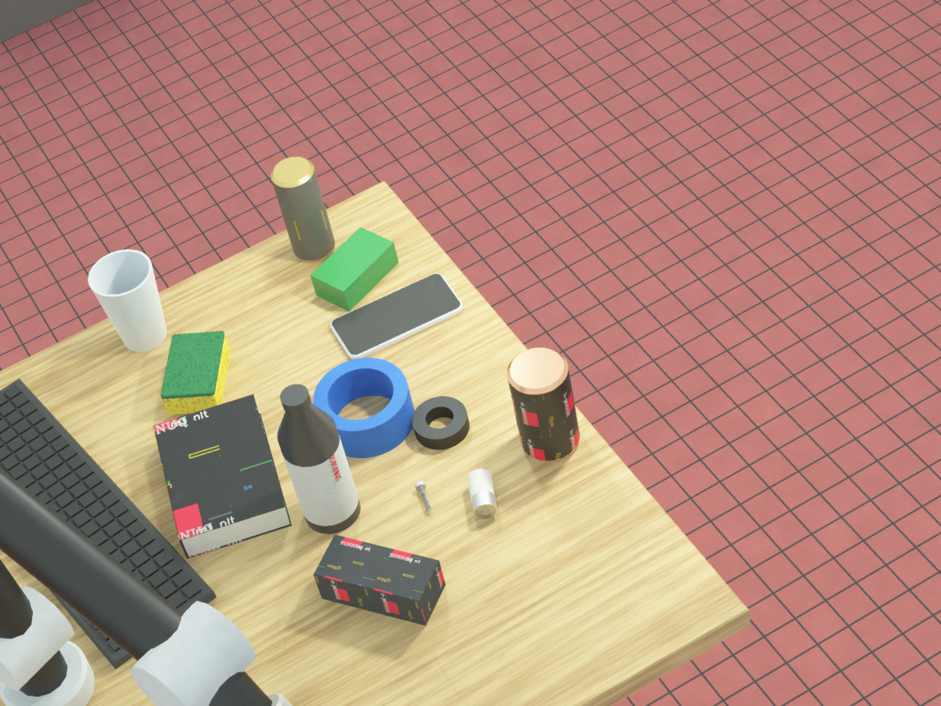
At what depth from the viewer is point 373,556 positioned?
6.725ft

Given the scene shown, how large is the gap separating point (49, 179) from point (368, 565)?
5.912 ft

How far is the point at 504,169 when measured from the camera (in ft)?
11.34

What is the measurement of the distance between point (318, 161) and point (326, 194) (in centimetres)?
9.2

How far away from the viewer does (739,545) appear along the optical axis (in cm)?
284.3

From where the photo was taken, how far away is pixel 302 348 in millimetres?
2329

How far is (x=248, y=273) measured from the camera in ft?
7.97

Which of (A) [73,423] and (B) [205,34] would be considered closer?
(A) [73,423]

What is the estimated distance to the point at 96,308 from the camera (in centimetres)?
337.5

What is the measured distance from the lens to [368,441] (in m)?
2.18

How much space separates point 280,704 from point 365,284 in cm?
80.8

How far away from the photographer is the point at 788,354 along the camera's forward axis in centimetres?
307.1

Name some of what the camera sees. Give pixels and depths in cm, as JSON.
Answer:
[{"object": "box", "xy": [379, 580], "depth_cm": 202.8}, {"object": "book", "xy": [220, 476], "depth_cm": 216.9}]

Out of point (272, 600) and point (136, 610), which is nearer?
point (136, 610)

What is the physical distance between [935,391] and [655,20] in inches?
40.62

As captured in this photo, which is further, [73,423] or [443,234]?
[443,234]

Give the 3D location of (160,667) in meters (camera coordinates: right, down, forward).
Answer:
(-0.254, 0.258, 1.608)

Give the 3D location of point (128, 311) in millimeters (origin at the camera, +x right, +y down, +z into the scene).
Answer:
(-402, -48, 2302)
